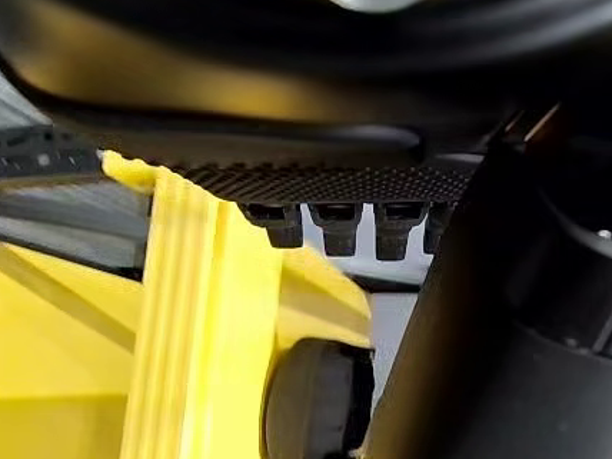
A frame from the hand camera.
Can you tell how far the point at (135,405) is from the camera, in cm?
It's about 29.2 cm away.
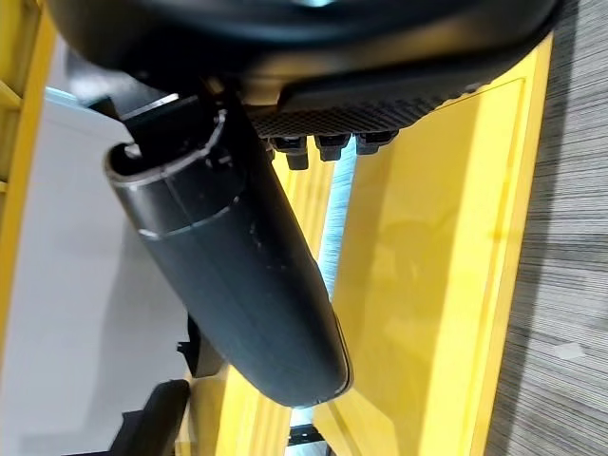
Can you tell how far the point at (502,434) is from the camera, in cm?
It's about 55.8 cm away.
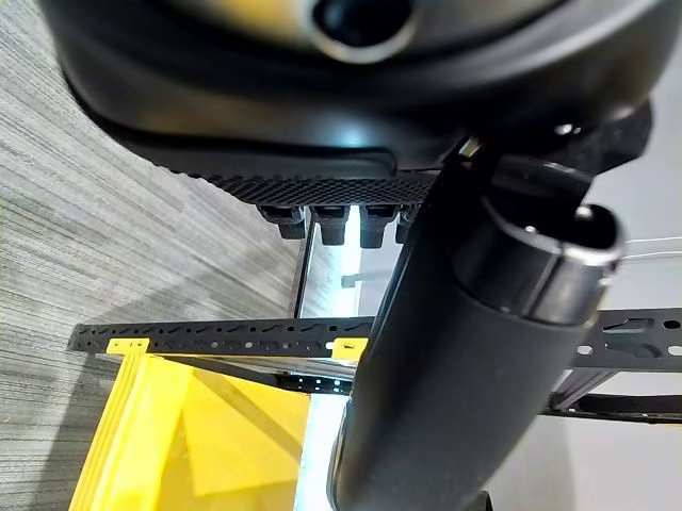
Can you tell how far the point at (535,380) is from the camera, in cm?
It's about 6.1 cm away.
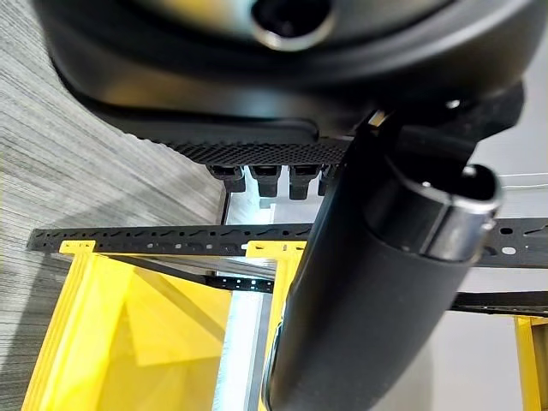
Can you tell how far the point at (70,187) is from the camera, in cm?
It's about 54.6 cm away.
